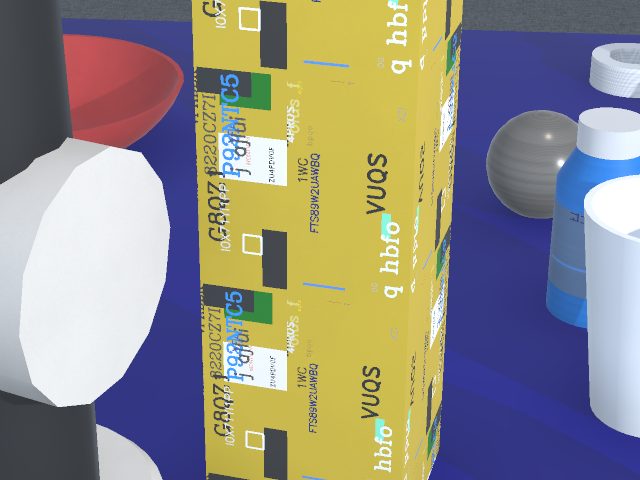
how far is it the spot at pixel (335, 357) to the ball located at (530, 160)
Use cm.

Best guess: 28.3 cm.

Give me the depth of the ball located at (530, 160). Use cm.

Around 74.8 cm.

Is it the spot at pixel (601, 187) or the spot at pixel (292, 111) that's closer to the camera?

The spot at pixel (292, 111), I think.

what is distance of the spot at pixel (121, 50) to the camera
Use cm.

Somewhere near 90.9 cm.

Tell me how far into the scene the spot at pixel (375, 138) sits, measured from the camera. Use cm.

Looks like 45.7 cm.

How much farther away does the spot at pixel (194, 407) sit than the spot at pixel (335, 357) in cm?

Depth difference is 11.8 cm.

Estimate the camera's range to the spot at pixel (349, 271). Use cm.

That's 48.0 cm.

